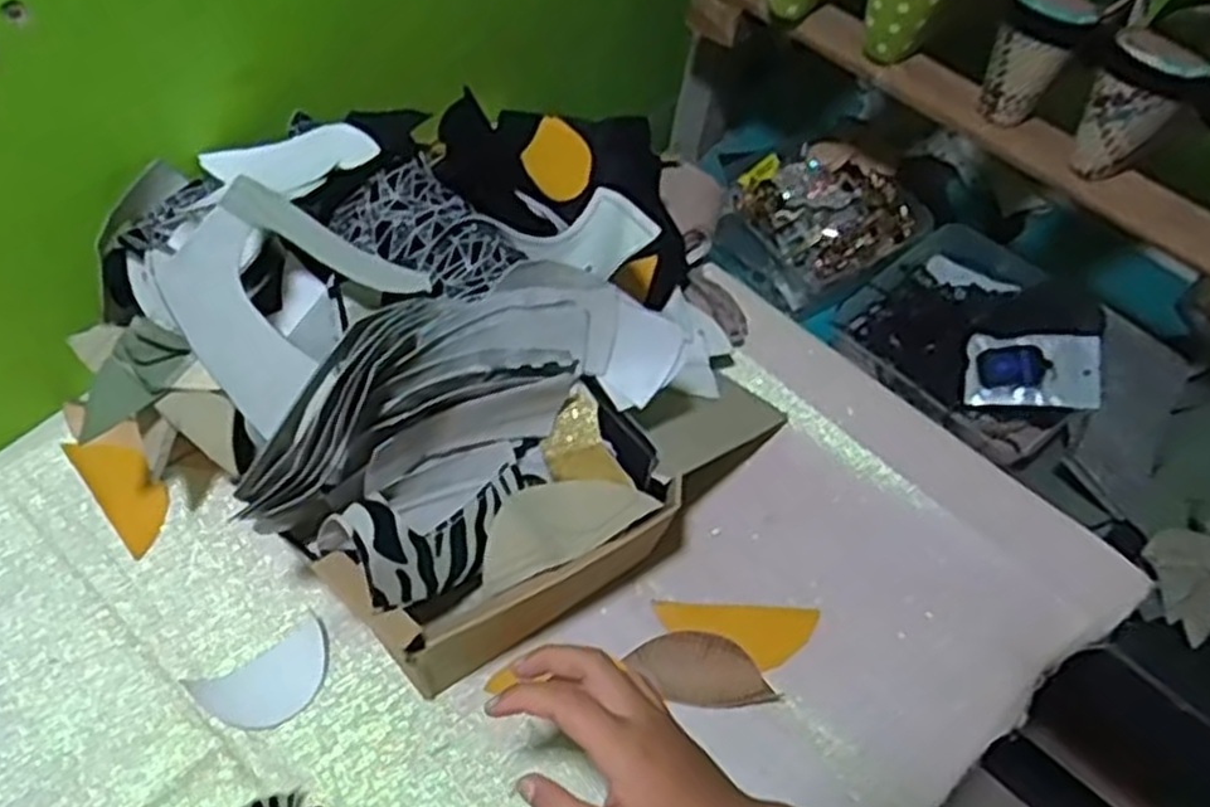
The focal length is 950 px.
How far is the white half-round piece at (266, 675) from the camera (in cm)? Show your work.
Opposite edges: (197, 704), (328, 637)
Actual size ≈ 9.3 cm
Size in the image = √((328 − 197)² + (704 − 637)²) = 147 px
Distance = focal length × actual size ÷ size in the image = 950 × 9.3 ÷ 147 = 60.1 cm
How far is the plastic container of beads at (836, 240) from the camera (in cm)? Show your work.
Opposite edges: (743, 281), (881, 162)
Actual size ≈ 17.5 cm
Size in the image = √((881 − 743)² + (281 − 162)²) = 182 px
Distance = focal length × actual size ÷ size in the image = 950 × 17.5 ÷ 182 = 91.3 cm
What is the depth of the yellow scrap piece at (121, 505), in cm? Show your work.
Opposite edges: (66, 443), (141, 559)
Actual size ≈ 9.6 cm
Size in the image = √((141 − 66)² + (559 − 443)²) = 138 px
Distance = focal length × actual size ÷ size in the image = 950 × 9.6 ÷ 138 = 66.1 cm
